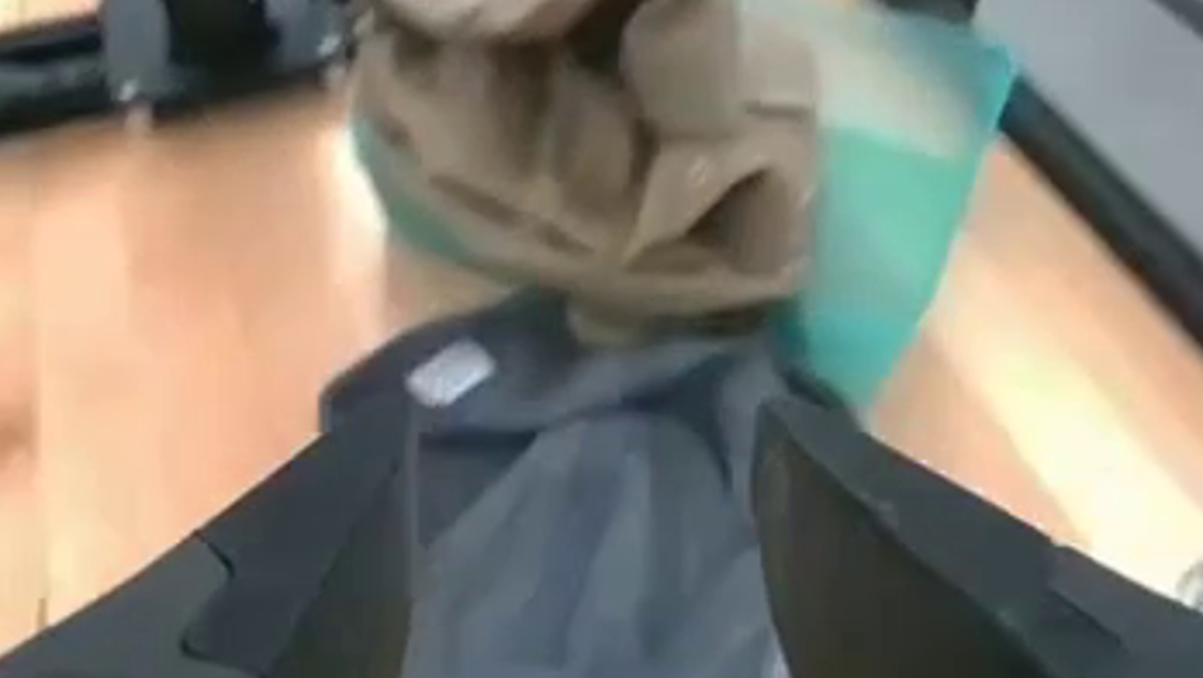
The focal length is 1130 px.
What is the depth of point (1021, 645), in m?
0.063
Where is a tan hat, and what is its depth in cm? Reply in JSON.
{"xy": [579, 105], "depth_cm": 44.0}
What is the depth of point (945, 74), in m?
0.543
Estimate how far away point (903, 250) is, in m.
0.485
